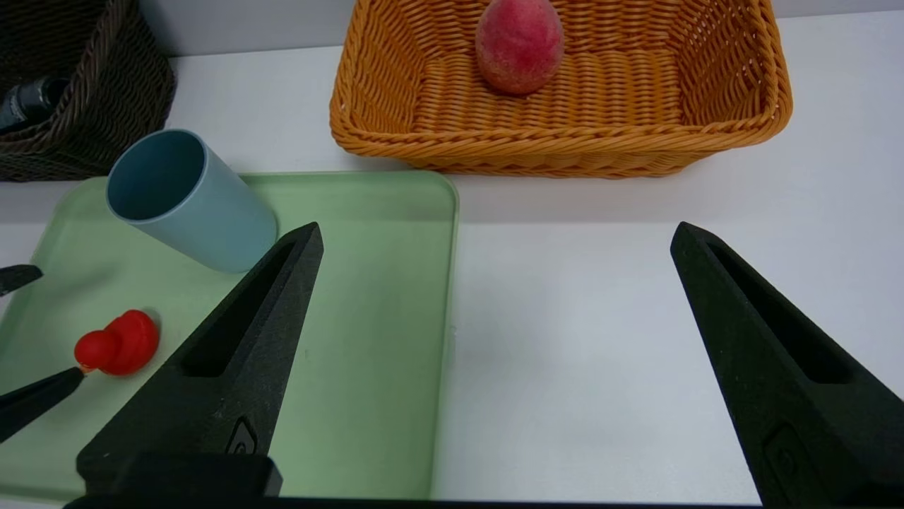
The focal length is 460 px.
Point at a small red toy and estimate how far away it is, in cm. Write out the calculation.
Pixel: (114, 350)
Endpoints: (107, 326), (132, 372)
Size in the image = √((132 − 107)² + (372 − 326)²) = 52 px
Real size ≈ 4.0 cm
Depth = focal length × real size / size in the image = 460 × 4.0 / 52 = 35.4 cm
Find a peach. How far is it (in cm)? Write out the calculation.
Pixel: (519, 25)
Endpoints: (476, 47), (563, 47)
Size in the image = 563 − 476 = 87 px
Real size ≈ 6.7 cm
Depth = focal length × real size / size in the image = 460 × 6.7 / 87 = 35.4 cm
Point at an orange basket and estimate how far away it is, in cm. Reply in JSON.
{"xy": [667, 92], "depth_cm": 37.6}
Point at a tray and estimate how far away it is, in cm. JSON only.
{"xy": [356, 426], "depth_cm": 31.7}
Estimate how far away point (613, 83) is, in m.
0.389
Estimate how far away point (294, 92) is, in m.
0.459
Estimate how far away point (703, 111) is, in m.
0.344
